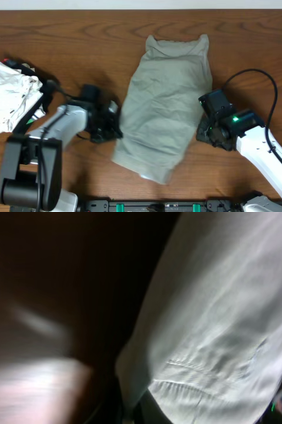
pixel [57, 230] depth from viewpoint (cm):
5.9
nearer of pixel [112, 298] and pixel [1, 333]:
pixel [1, 333]
estimated depth of pixel [102, 224] (cm):
6.6
pixel [3, 354] distance from lens (cm):
6.8
pixel [57, 230] ↔ pixel [3, 354] distance (cm):
5.0
pixel [58, 291] z-depth (cm):
6.9
estimated depth of pixel [17, 315] (cm):
6.4
pixel [58, 291]–pixel [1, 333] distance (cm):
2.5
